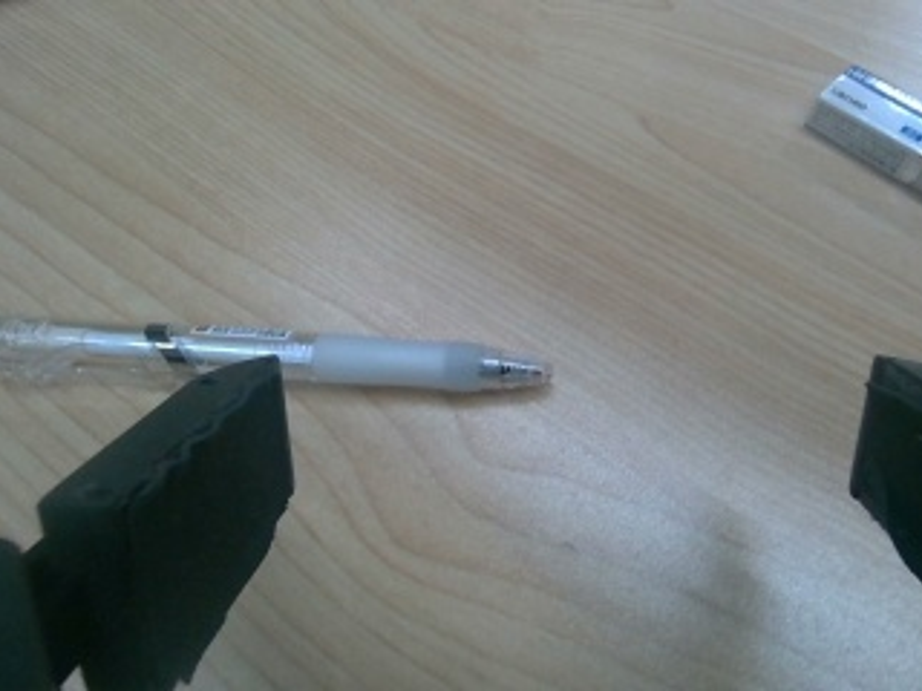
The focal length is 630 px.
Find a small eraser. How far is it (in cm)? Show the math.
Position in the image: (877, 122)
Endpoints: (880, 171), (918, 100)
Size in pixels = √((918 - 880)² + (171 - 100)²) = 81 px
Actual size ≈ 2.0 cm
Distance = focal length · actual size / size in pixels = 630 · 2.0 / 81 = 15.6 cm
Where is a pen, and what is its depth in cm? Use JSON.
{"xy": [38, 352], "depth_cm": 15.1}
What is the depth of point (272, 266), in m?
0.168
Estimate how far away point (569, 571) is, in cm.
13.0
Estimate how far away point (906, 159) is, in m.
0.164
